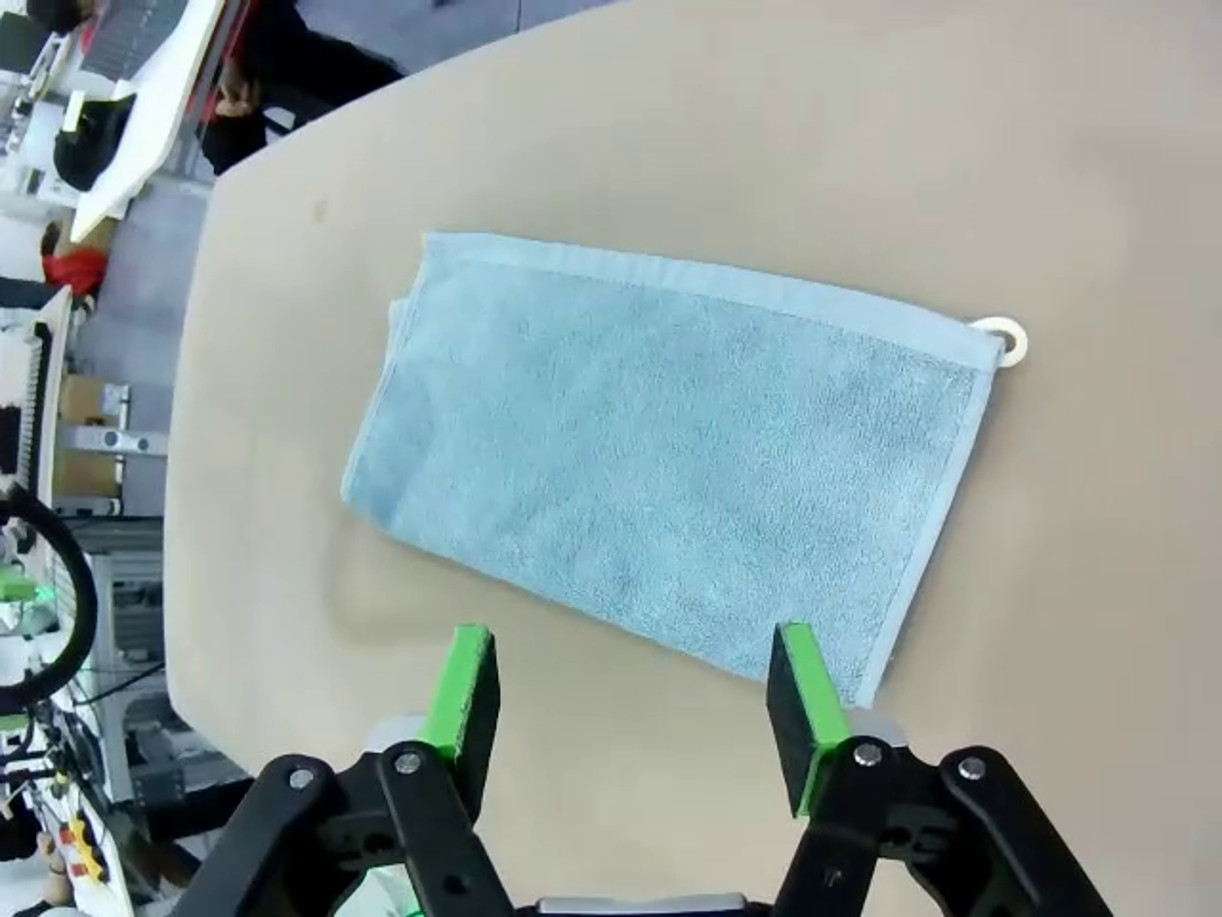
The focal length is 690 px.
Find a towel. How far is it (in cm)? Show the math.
Pixel: (669, 457)
Endpoints: (602, 620), (720, 266)
Size in pixels = √((720 - 602)² + (620 - 266)²) = 373 px
Real size ≈ 18.6 cm
Depth = focal length × real size / size in pixels = 690 × 18.6 / 373 = 34.4 cm
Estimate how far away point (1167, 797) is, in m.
0.20
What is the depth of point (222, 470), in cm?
57.3
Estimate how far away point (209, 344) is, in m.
0.61
